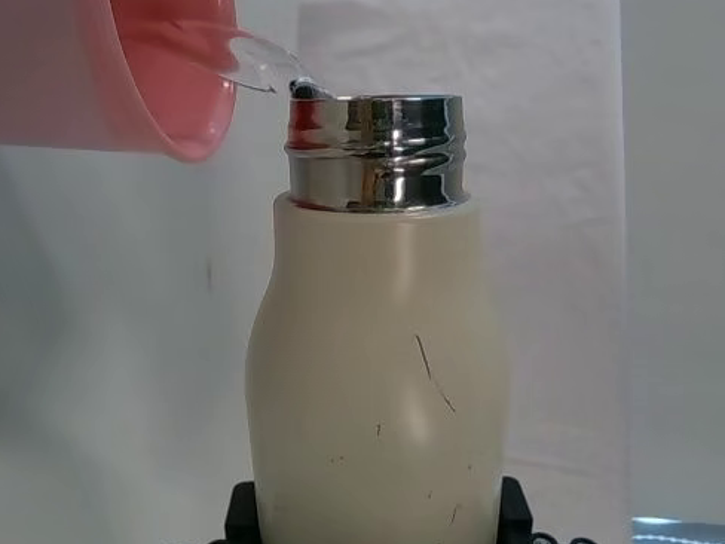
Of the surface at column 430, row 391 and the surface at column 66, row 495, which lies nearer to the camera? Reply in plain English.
Of the surface at column 66, row 495 and the surface at column 430, row 391, the one nearer the lens is the surface at column 430, row 391.
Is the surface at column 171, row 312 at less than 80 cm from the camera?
Yes
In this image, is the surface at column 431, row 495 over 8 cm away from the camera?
Yes
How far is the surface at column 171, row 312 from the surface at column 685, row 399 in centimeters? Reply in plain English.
The distance of the surface at column 171, row 312 from the surface at column 685, row 399 is about 69.9 cm.
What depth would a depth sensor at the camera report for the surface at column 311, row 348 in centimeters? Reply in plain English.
The surface at column 311, row 348 has a depth from the camera of 12.1 cm.
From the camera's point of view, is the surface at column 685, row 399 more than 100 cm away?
No
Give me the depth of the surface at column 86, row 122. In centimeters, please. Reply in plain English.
The surface at column 86, row 122 sits 12.0 cm from the camera.
